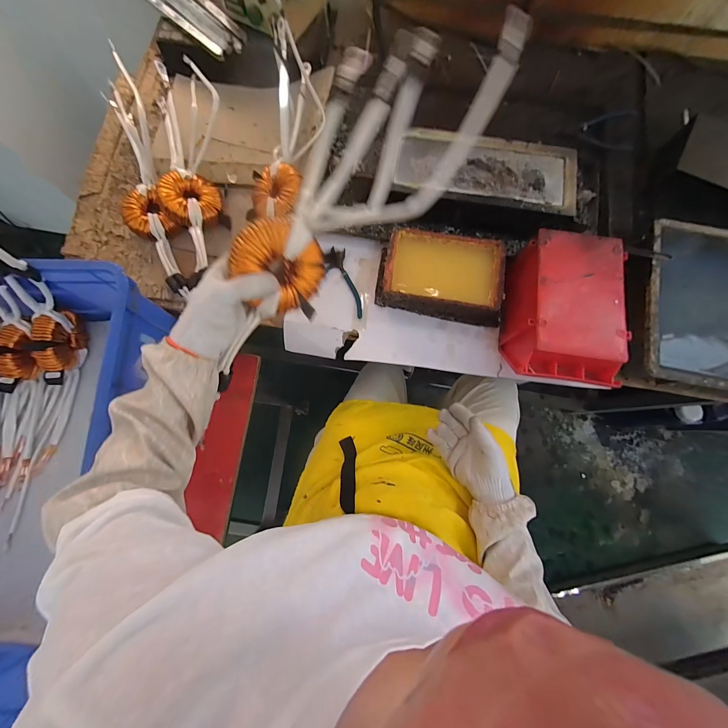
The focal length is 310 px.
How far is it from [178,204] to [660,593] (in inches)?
71.81

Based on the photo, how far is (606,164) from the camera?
2.129ft

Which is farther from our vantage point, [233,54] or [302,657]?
[233,54]

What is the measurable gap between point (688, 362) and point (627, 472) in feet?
2.852

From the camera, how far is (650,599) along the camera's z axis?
1.081 metres

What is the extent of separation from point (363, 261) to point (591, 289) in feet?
1.263

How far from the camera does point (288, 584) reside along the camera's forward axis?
200 millimetres

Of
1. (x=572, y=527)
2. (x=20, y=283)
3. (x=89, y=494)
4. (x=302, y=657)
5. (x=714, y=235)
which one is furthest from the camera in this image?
(x=572, y=527)

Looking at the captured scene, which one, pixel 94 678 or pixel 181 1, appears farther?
pixel 181 1

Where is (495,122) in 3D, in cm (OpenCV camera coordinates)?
(29.2, -53.6, 69.7)

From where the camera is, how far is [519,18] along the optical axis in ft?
0.951

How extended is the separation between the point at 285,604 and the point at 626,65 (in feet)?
3.906

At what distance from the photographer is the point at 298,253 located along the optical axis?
0.370 metres

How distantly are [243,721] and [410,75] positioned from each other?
498mm

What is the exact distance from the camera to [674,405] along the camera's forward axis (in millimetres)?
1020

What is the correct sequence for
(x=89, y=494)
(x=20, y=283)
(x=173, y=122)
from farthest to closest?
(x=173, y=122)
(x=20, y=283)
(x=89, y=494)

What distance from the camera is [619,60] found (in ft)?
2.396

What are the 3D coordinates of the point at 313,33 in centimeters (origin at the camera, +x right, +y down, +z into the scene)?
(-11.4, -74.7, 71.0)

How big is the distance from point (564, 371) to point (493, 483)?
20.7 cm

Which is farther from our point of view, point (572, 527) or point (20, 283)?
point (572, 527)

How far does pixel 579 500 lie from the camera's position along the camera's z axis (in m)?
1.245

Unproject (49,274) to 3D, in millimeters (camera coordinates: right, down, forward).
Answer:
(-498, -142, 498)

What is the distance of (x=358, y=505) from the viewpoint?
1.428ft
